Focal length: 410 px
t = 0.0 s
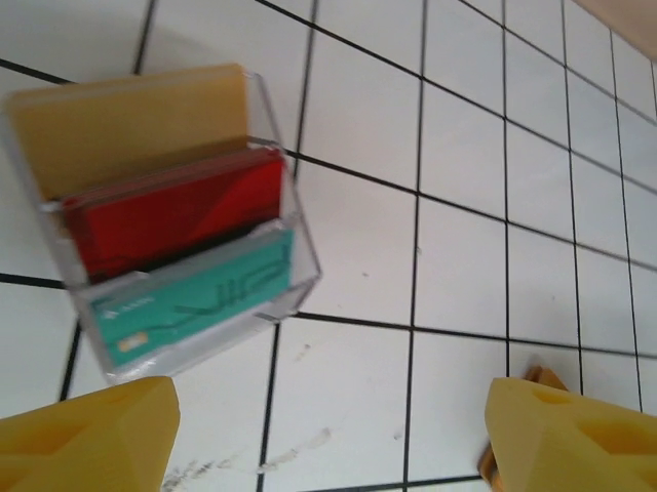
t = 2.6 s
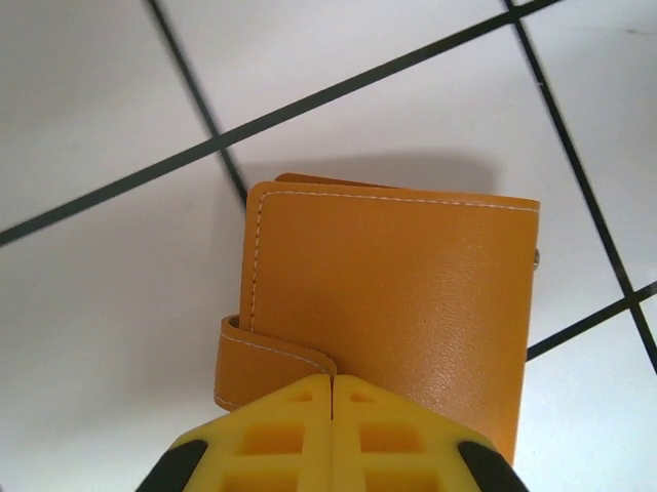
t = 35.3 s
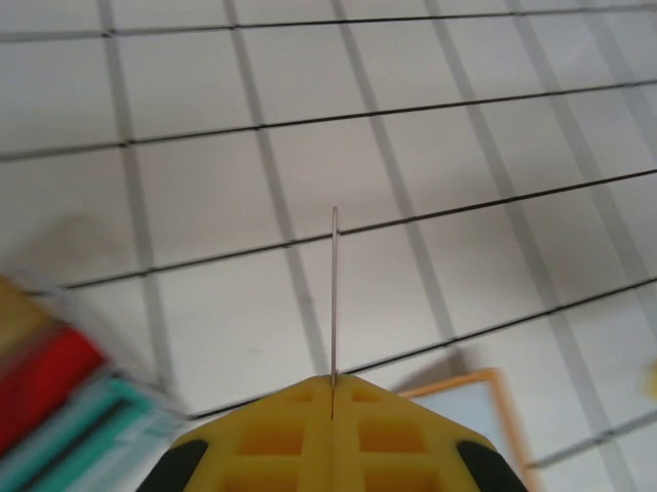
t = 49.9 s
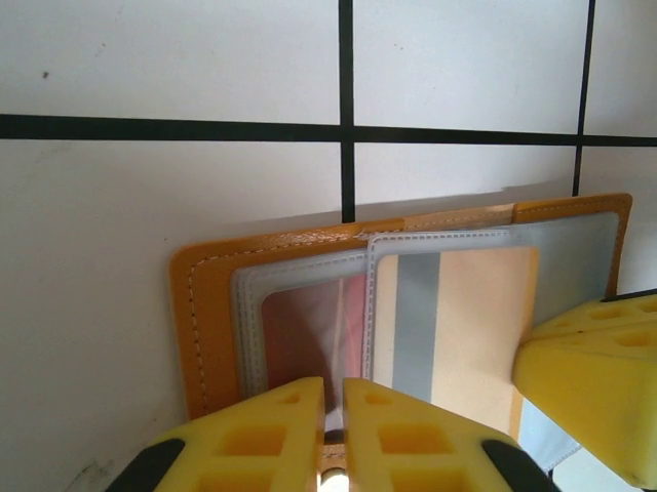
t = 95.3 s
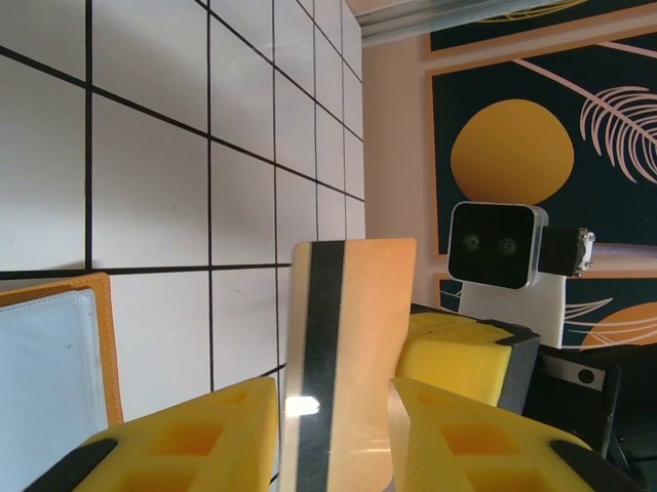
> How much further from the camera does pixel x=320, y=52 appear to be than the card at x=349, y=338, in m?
Roughly 0.401 metres.
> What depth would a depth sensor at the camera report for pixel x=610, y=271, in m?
Roughly 0.588 metres.
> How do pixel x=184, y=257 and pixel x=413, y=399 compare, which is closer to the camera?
Pixel x=413, y=399.
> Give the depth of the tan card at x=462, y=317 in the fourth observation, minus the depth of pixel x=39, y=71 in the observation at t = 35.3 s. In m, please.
-0.190 metres.
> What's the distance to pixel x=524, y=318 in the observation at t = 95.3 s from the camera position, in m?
Roughly 0.206 metres.
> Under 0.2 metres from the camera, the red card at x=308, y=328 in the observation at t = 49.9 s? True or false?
True.
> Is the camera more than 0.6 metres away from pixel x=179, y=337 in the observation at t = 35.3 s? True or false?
False.
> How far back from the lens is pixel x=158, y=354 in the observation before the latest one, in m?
Roughly 0.083 metres.
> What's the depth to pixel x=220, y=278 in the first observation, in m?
Roughly 0.177 metres.
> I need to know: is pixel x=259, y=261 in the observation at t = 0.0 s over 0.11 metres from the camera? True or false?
True.
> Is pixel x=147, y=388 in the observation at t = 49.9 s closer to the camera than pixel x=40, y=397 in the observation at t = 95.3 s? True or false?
True.
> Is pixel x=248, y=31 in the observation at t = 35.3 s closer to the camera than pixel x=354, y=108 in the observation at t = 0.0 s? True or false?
False.
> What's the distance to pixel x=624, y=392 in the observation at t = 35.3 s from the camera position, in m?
Roughly 0.323 metres.
